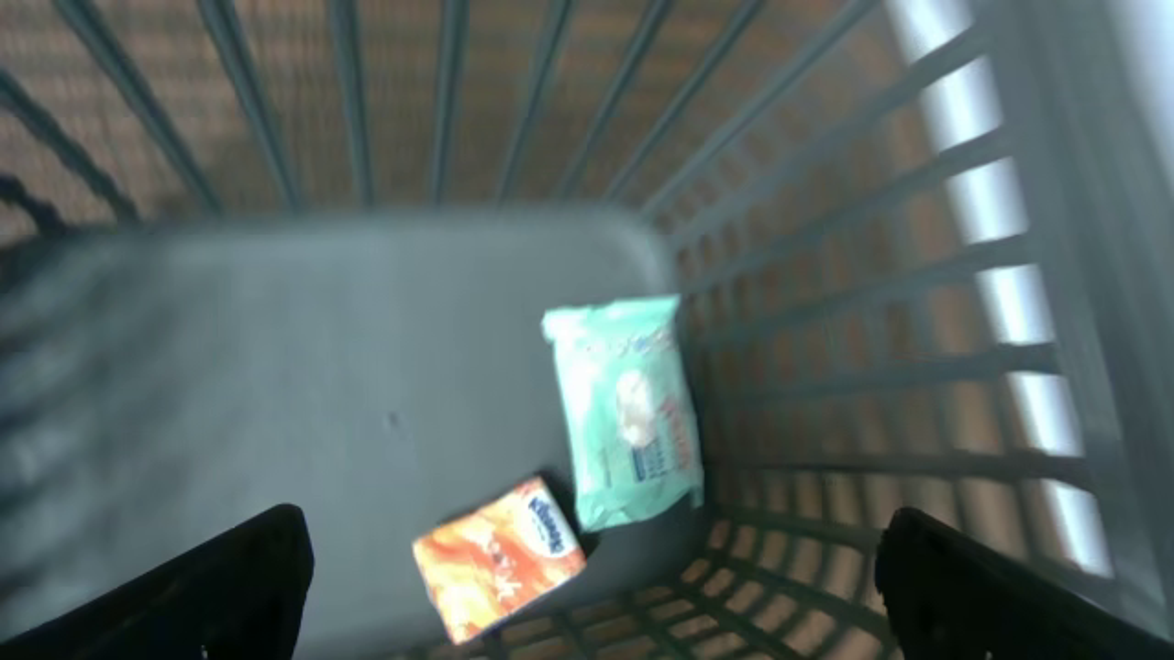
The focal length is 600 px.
The span of the orange tissue pack along its longest direction is 8 cm.
Between the orange tissue pack located at (499, 558) and the mint green packet located at (624, 413), the distance is 10 cm.
The orange tissue pack is roughly 6 cm across.
